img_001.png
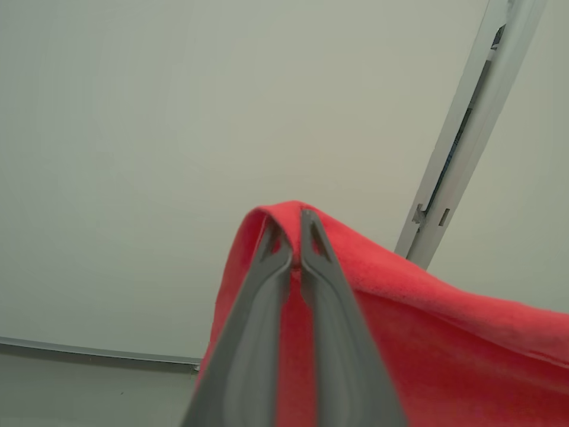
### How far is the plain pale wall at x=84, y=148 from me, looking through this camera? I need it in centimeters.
43.0 centimetres

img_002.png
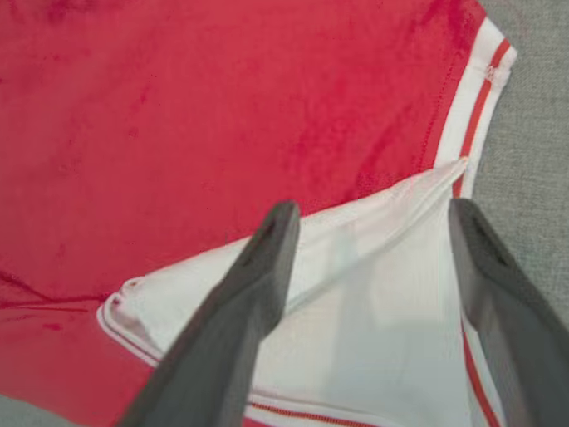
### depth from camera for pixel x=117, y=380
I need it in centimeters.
19.1 centimetres

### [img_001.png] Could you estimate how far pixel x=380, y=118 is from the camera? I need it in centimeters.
42.1 centimetres

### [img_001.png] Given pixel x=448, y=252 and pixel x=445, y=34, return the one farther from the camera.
pixel x=448, y=252

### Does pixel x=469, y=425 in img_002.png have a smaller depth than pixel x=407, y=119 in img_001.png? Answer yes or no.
yes

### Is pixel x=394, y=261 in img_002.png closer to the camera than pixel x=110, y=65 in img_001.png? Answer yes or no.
yes

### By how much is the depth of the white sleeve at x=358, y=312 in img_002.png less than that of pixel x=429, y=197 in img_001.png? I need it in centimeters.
32.6 centimetres

